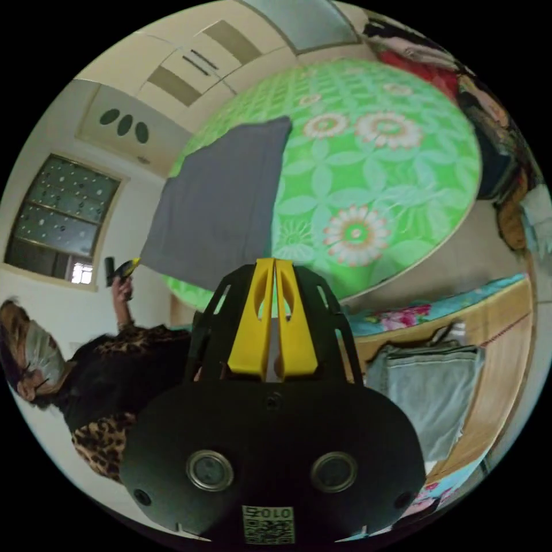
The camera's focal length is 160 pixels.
the table near column 374, row 172 z distance from camera (cm)	16.6
the spot at column 403, row 254 z distance from camera (cm)	14.7
the spot at column 146, row 198 z distance from camera (cm)	158.7
the spot at column 244, row 227 z distance from camera (cm)	25.4
the spot at column 288, row 170 z distance from camera (cm)	23.6
the spot at column 383, row 333 z distance from camera (cm)	39.9
closest to lens, the spot at column 152, row 173 or the spot at column 295, row 177	spot at column 295, row 177
the spot at column 383, row 333–the table near column 374, row 172 distance (cm)	42.4
